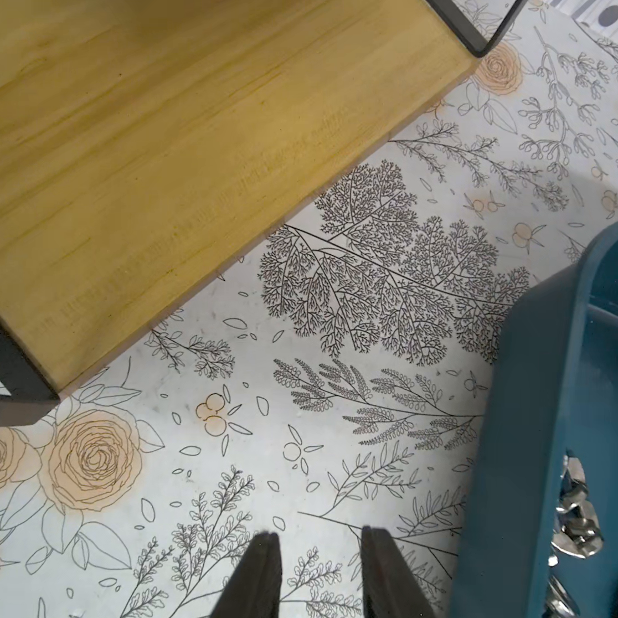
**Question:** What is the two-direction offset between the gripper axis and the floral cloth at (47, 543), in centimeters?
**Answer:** 10.6 centimeters left / 4.9 centimeters down

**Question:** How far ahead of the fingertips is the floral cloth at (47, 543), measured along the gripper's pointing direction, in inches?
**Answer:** 1.4 inches

